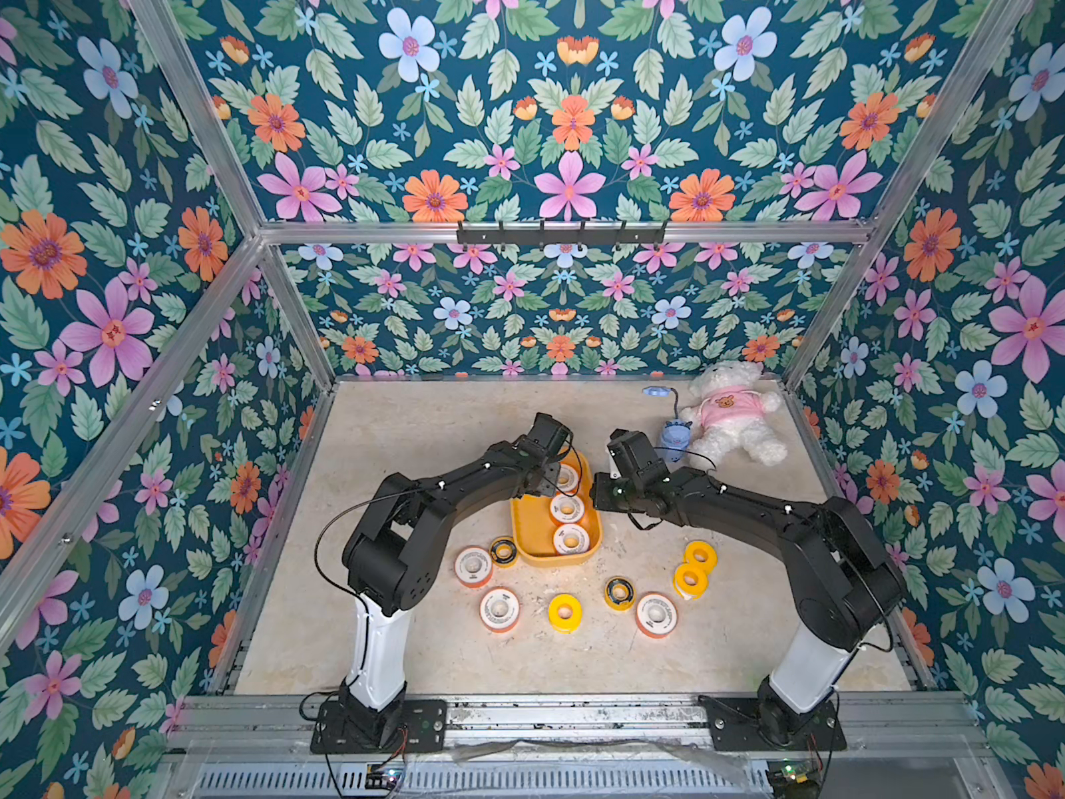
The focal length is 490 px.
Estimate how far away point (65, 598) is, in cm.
58.9
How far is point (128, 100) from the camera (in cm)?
67.4
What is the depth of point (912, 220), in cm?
88.1
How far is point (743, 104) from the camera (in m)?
0.790
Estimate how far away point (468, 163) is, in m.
0.860
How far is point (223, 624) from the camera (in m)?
0.879
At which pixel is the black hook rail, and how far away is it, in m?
(499, 237), 0.937 m
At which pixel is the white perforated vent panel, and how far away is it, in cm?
(590, 782), 71.2 cm
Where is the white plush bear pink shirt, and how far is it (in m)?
(729, 409), 1.059 m
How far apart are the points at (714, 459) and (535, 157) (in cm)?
67.0
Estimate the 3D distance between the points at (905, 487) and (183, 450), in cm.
126.9
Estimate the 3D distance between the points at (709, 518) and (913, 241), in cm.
68.9
